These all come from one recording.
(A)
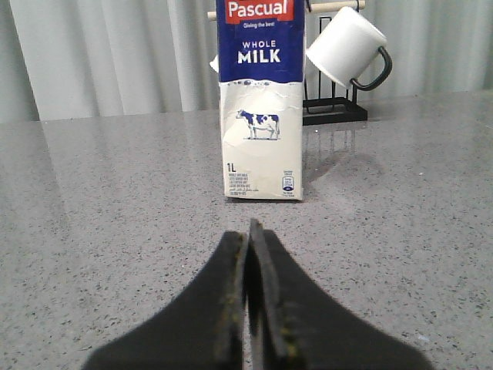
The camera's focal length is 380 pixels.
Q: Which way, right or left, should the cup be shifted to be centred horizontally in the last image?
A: Left.
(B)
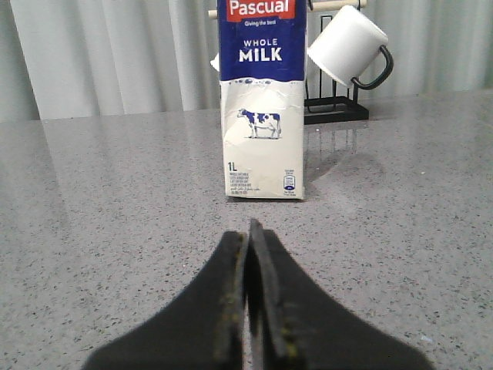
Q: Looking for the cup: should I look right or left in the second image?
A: Right.
